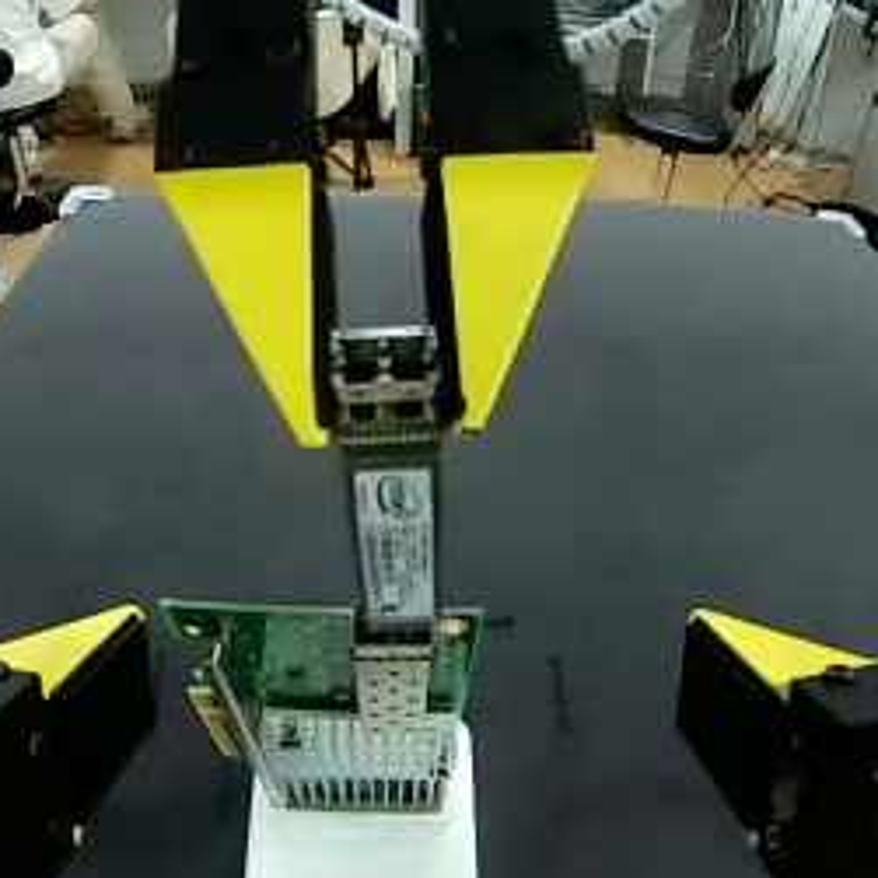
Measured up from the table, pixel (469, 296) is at 0.22 metres.
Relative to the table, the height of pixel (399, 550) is 0.18 metres.
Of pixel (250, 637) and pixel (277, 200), pixel (277, 200) is higher.
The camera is 0.28 metres above the table.
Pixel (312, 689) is 0.12 metres above the table.
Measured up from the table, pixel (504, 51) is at 0.25 metres.
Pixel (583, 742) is 0.00 metres above the table.
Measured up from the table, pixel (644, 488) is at 0.00 metres.
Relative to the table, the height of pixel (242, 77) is 0.24 metres.
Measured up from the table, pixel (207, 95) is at 0.24 metres.
